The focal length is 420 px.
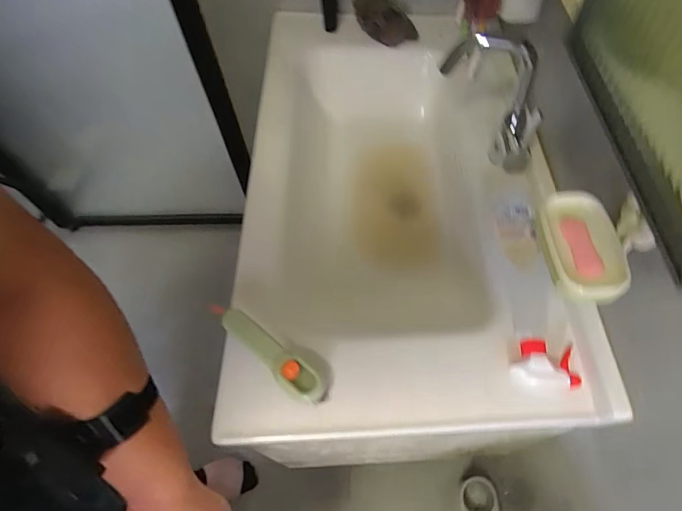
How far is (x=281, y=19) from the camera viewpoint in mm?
990

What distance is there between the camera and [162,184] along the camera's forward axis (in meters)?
1.594

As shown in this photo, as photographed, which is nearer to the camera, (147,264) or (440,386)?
(440,386)

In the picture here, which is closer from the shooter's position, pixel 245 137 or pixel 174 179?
pixel 245 137

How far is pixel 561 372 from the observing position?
51.0 cm

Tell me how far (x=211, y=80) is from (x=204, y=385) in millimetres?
991

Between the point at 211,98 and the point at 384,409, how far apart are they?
1045mm

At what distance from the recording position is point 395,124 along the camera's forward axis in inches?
37.33

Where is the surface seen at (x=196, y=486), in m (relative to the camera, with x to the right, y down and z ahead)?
(-0.149, 0.244, 0.471)

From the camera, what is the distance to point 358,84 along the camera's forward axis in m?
0.963

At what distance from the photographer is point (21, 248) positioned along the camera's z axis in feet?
1.240

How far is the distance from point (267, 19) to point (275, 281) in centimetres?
59.1

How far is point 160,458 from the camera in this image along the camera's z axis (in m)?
0.458

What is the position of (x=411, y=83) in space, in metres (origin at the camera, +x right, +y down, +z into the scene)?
(0.154, -0.373, 0.888)

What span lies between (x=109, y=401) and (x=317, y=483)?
1258 millimetres

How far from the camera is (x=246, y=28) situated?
101.1 centimetres

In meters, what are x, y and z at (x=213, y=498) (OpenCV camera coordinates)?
(-0.134, 0.262, 0.478)

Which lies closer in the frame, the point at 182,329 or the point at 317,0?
the point at 317,0

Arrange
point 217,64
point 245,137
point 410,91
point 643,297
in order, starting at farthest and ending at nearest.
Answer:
1. point 245,137
2. point 217,64
3. point 410,91
4. point 643,297

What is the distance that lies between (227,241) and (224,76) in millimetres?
652

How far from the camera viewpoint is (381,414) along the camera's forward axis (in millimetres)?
524

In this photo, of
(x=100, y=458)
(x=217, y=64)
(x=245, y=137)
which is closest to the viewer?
(x=100, y=458)

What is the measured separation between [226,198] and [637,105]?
1.449m
